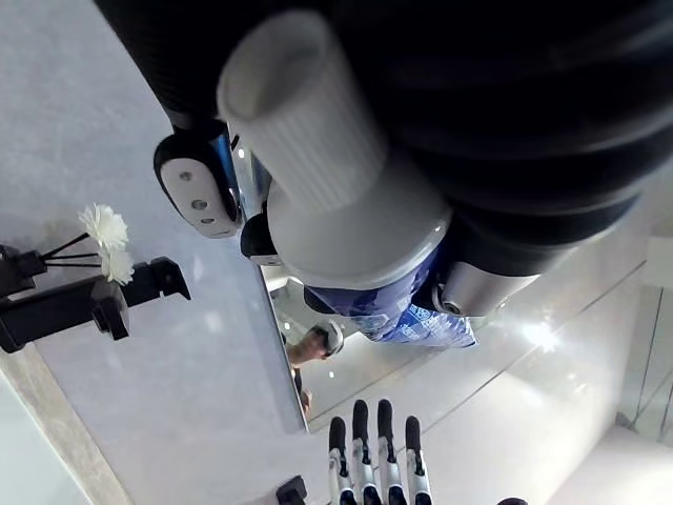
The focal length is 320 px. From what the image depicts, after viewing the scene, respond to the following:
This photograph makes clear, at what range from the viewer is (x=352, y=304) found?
8.9 cm

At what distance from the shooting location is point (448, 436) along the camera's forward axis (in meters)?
0.900

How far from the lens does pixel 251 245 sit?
0.132 metres

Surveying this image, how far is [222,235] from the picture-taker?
127 mm

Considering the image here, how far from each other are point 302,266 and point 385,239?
0.85 inches

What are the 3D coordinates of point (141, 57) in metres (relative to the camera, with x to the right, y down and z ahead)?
(-0.039, -0.040, 0.061)

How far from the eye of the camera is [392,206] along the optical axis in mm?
67

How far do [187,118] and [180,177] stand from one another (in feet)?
0.065

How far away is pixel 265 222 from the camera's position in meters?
0.129

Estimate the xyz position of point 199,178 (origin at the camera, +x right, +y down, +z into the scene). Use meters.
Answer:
(-0.043, -0.025, 0.093)

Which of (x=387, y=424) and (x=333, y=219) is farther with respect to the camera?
(x=387, y=424)

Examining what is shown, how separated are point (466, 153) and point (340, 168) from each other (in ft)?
0.075

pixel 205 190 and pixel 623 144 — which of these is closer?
pixel 623 144

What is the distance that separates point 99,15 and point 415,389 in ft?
2.885

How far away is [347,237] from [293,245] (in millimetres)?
15

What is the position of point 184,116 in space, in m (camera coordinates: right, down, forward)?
(-0.039, -0.036, 0.077)

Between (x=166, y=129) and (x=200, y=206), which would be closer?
(x=200, y=206)

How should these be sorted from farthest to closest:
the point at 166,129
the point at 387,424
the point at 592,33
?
the point at 166,129 > the point at 387,424 > the point at 592,33

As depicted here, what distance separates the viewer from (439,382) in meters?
0.850

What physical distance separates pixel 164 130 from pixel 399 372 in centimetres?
66.5

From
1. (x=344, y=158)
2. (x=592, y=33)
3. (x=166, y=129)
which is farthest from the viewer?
(x=166, y=129)

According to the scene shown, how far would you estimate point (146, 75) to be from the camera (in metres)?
0.066

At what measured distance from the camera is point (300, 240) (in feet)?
0.250
